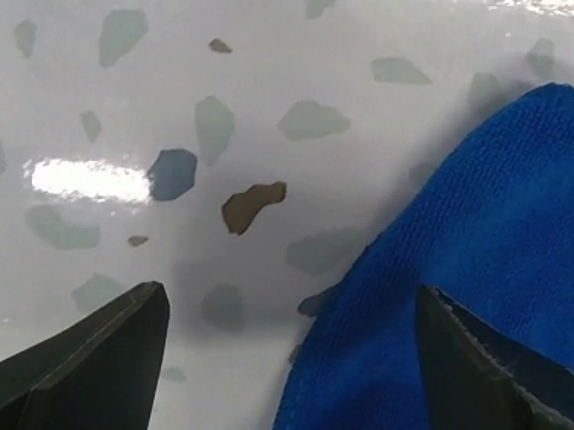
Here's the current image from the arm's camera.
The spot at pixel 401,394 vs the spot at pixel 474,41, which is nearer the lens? Of the spot at pixel 401,394 and the spot at pixel 474,41, the shallower in depth is the spot at pixel 474,41.
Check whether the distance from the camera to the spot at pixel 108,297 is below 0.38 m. yes
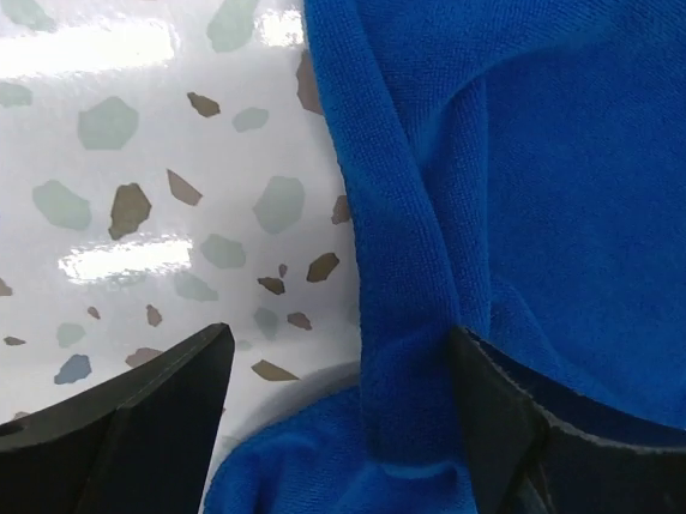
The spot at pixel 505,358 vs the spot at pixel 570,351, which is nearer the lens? Of the spot at pixel 505,358 and the spot at pixel 570,351, the shallower in depth is the spot at pixel 505,358.
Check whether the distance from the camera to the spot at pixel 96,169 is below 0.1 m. no
